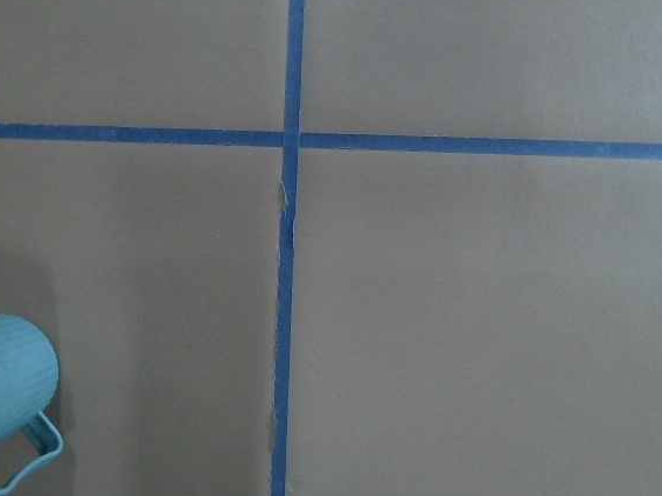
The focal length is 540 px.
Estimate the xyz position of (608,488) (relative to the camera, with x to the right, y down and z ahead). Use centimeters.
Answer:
(18.3, 15.8, 35.0)

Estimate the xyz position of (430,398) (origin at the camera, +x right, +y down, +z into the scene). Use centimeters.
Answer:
(6.5, 9.9, 35.4)

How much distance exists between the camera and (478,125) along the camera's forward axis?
348 mm

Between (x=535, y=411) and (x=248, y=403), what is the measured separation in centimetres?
18.9

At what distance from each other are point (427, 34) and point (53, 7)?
0.811ft

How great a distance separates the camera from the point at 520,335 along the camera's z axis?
35.0cm

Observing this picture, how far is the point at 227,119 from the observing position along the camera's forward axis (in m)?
0.355

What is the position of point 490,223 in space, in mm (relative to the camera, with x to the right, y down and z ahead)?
(104, -16, 349)

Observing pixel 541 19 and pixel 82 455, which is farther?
pixel 82 455

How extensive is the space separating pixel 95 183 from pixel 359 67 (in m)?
0.190

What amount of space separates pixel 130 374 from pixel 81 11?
0.242m

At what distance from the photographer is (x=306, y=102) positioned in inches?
13.88

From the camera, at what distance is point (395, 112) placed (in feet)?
1.148

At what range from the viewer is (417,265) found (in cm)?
35.2

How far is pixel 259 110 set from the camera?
1.162ft

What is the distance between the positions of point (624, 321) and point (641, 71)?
0.162 meters

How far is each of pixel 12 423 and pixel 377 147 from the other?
273 millimetres

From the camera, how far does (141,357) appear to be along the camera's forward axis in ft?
1.190

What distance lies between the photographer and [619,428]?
349 millimetres
